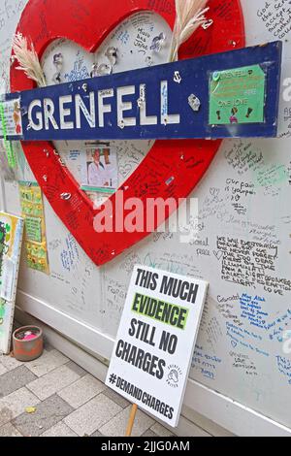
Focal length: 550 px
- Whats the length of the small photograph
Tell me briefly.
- Around 0.28 meters, longest side.
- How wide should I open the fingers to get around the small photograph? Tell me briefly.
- Close to 0.19 meters.
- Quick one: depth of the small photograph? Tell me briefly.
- Around 3.11 meters.
